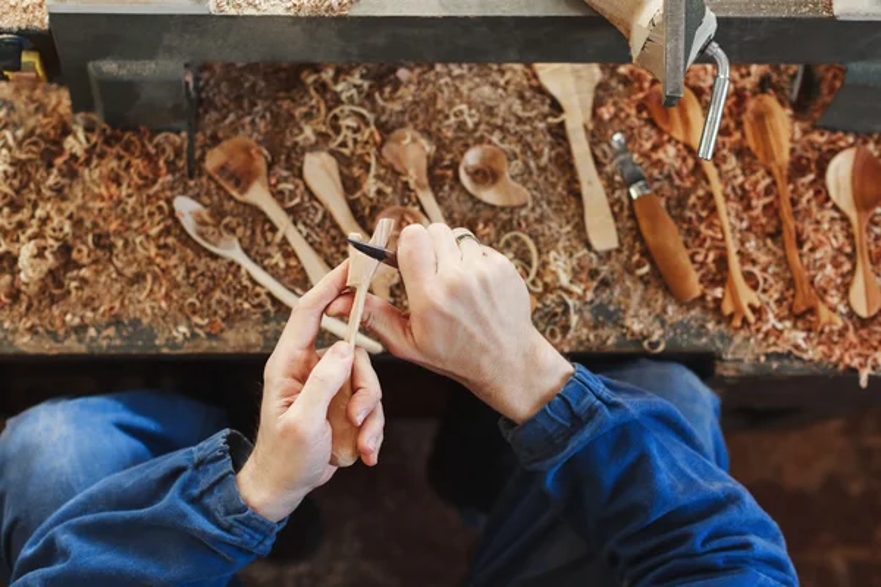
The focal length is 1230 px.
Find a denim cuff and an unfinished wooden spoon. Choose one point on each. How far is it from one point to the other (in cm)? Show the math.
Denim cuff: at (228, 493), depth ≈ 87.6 cm
Unfinished wooden spoon: at (345, 395), depth ≈ 86.9 cm
Gap across the image ≈ 11.0 cm
Depth gap = 87.6 − 86.9 = 0.7 cm
Distance = √(gap across the image² + depth gap²) = √(11.0² + 0.7²) = 11.0 cm
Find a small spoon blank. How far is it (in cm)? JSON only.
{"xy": [254, 270], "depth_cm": 109.2}
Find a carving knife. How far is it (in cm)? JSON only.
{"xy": [657, 228], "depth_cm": 110.5}
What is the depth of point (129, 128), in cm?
111.0
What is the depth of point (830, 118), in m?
1.123
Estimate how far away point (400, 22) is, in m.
0.955
